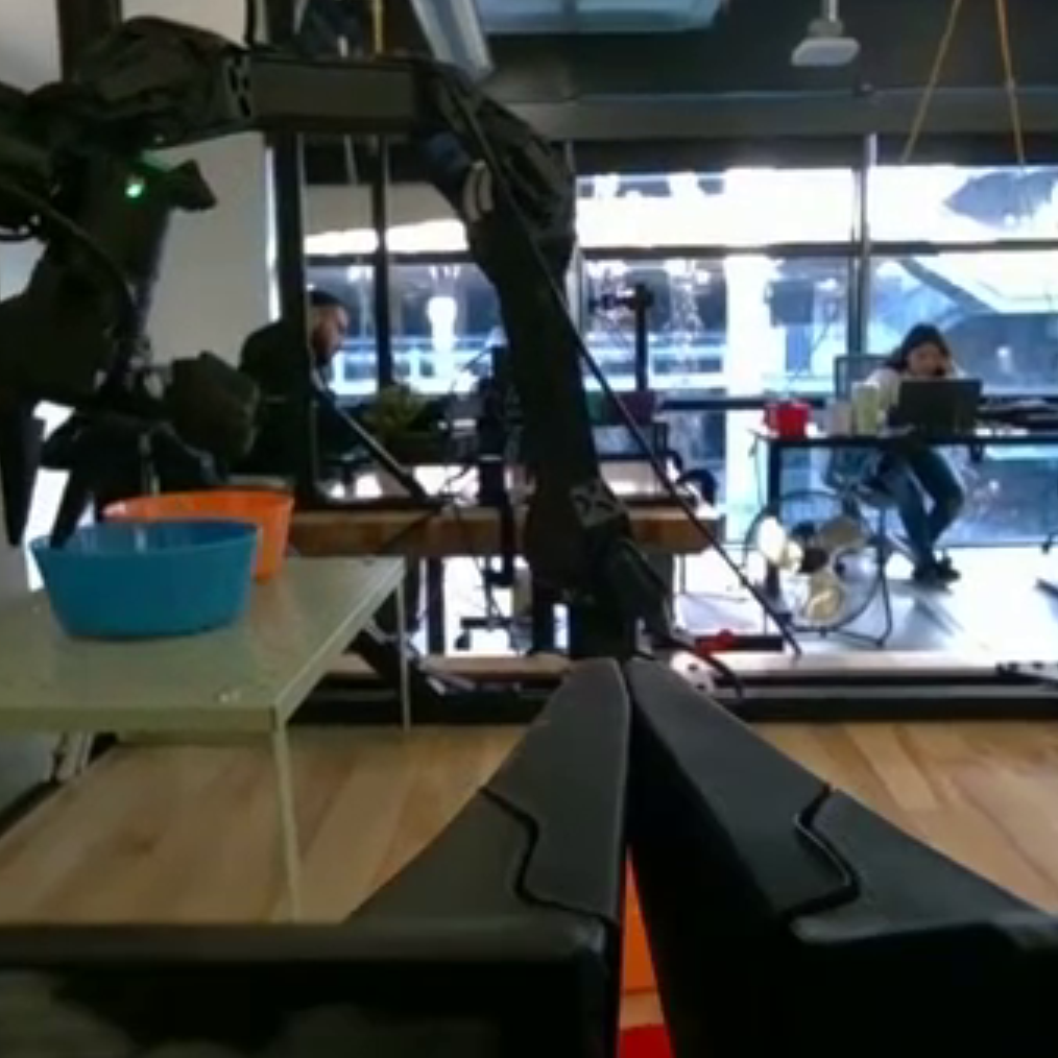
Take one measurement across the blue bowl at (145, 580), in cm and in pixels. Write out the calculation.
Actual size ≈ 10.0 cm
Opposite edges: (46, 583), (249, 576)
Apparent size = √((249 − 46)² + (583 − 576)²) = 203 px
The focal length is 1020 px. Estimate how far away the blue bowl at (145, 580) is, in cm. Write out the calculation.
Depth = focal length × actual size / apparent size = 1020 × 10.0 / 203 = 50.2 cm
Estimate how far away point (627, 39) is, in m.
4.222
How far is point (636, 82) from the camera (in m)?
4.250
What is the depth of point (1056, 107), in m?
4.202
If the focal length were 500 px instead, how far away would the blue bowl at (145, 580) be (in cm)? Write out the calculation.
Depth = focal length × actual size / apparent size = 500 × 10.0 / 203 = 24.6 cm
